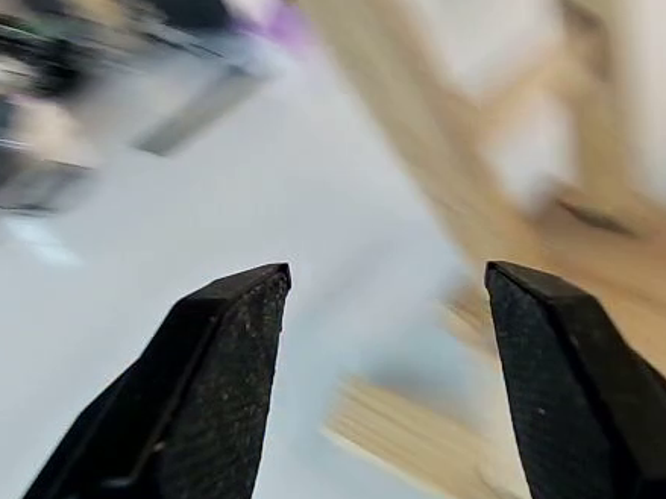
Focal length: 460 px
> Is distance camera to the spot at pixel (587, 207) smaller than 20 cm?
Nope.
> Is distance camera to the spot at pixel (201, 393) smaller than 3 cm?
Nope.
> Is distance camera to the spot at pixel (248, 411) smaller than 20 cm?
Yep.
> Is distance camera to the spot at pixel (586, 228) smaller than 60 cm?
Yep.
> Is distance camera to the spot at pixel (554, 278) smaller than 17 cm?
Yep.
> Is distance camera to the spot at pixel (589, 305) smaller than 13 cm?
Yep.
